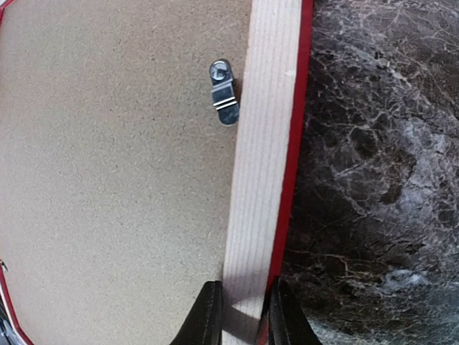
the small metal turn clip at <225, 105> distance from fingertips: 6.8 centimeters.
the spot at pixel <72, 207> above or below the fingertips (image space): Above.
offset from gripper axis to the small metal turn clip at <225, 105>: Left by 0.7 centimeters / up by 6.3 centimeters.
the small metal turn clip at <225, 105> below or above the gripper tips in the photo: Above.
